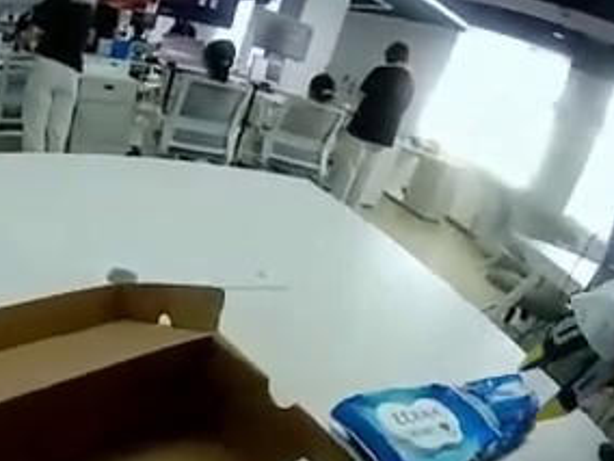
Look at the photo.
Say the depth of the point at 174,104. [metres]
2.62 meters
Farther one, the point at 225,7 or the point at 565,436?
The point at 225,7
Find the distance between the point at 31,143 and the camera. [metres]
2.35 meters
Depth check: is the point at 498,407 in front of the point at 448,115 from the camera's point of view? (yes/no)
Yes
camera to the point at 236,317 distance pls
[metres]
0.55 meters
